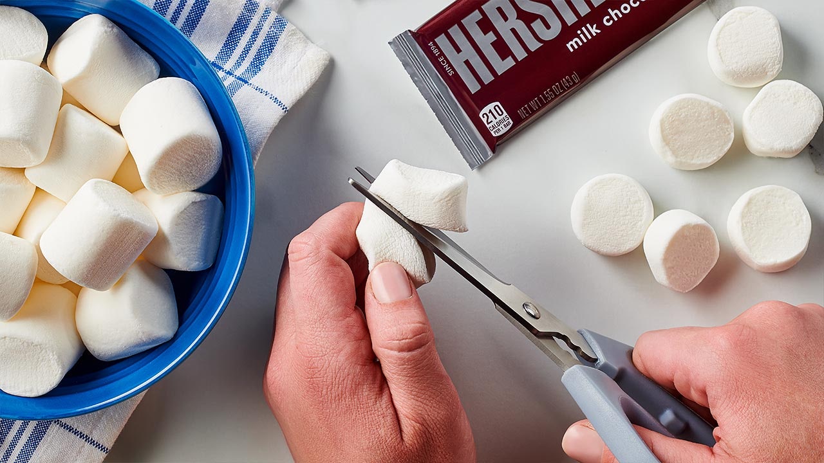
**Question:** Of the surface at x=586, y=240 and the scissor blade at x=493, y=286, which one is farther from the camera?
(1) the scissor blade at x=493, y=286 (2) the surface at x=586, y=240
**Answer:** 2

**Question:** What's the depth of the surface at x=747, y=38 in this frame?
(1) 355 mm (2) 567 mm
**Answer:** 1

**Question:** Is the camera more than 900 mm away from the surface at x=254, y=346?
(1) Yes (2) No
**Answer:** 2

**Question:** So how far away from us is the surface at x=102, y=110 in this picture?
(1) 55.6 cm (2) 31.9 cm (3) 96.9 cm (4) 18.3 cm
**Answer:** 2

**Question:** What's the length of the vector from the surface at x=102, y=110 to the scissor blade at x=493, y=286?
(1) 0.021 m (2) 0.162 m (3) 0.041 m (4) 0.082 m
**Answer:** 2

